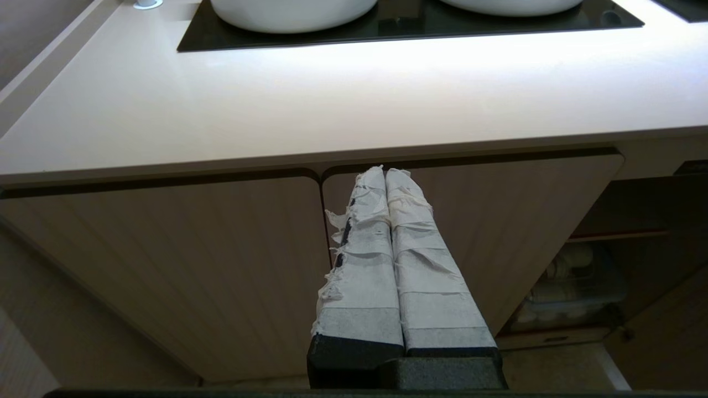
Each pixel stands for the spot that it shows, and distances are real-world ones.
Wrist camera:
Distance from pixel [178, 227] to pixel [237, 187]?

12.8 centimeters

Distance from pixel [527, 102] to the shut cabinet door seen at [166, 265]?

61.0 centimeters

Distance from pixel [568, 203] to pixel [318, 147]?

39.8 centimeters

